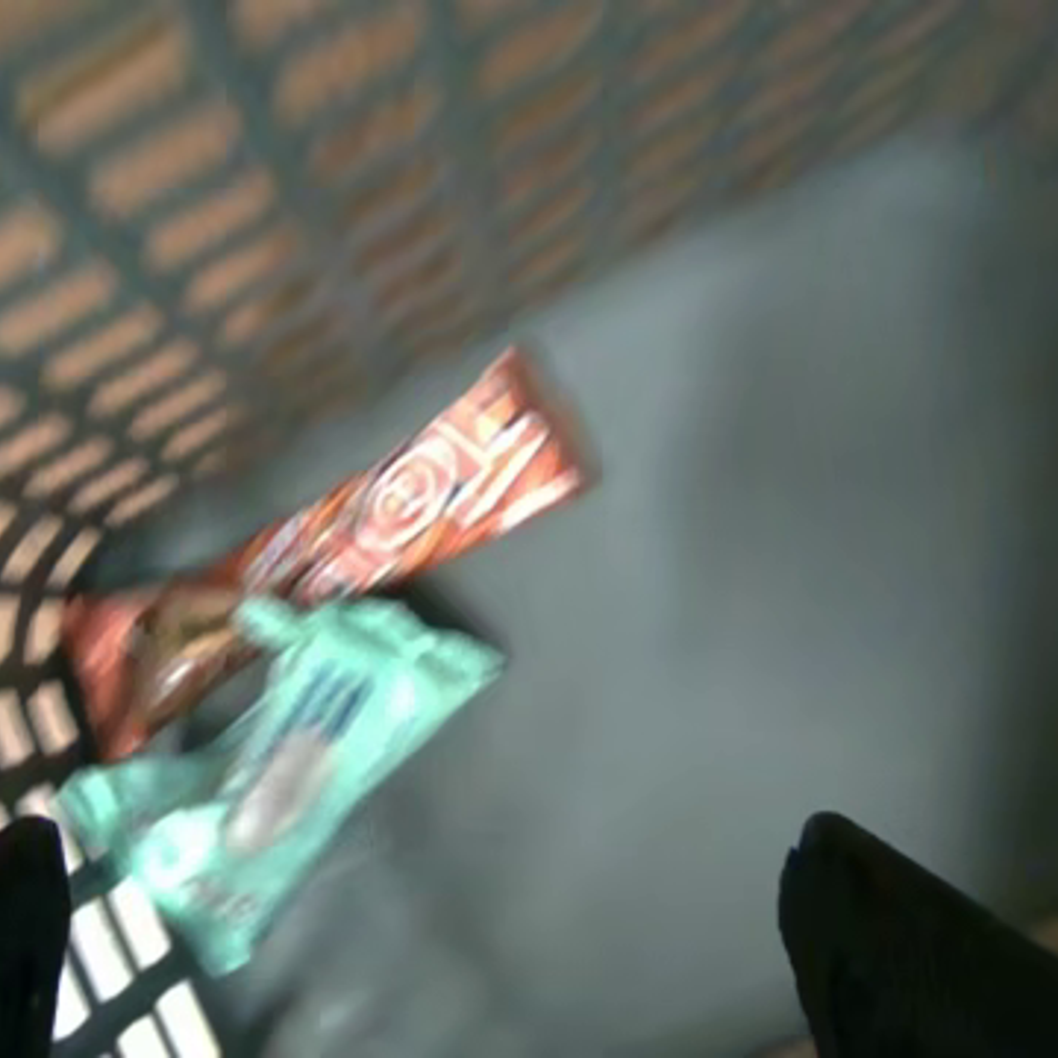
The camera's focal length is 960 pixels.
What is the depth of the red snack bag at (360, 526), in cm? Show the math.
Physical span ~ 17.7 cm
Opposite edges: (79, 690), (560, 411)
Span in pixels = sqrt((560 - 79)**2 + (690 - 411)**2) = 556 px
Depth = focal length * physical span / span in pixels = 960 * 17.7 / 556 = 30.6 cm
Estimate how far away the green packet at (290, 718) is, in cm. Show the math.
Physical span ~ 10.9 cm
Opposite edges: (141, 887), (393, 603)
Span in pixels = sqrt((393 - 141)**2 + (887 - 603)**2) = 380 px
Depth = focal length * physical span / span in pixels = 960 * 10.9 / 380 = 27.5 cm
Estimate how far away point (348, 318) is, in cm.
24.7
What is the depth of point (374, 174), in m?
0.192
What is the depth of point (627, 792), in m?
0.299
